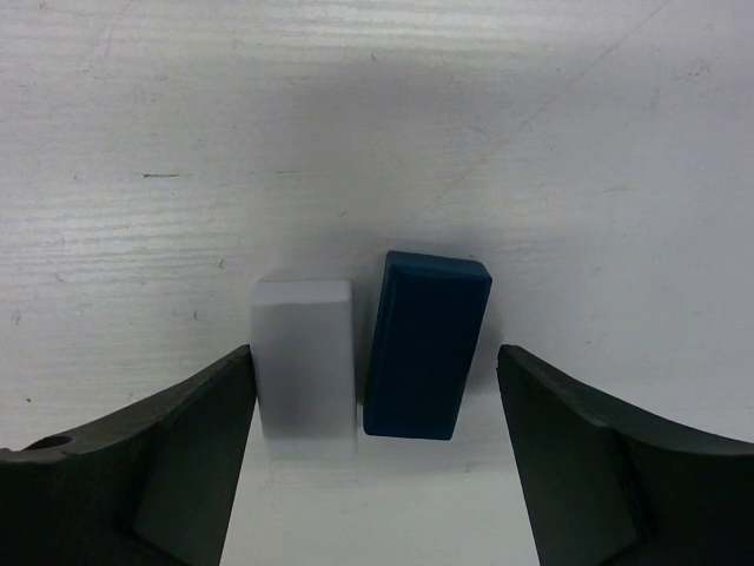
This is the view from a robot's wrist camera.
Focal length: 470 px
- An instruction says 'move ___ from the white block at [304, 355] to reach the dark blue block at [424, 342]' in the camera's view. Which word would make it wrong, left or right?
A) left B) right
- A)
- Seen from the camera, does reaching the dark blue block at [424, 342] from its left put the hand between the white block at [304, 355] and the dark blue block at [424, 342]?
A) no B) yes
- B)
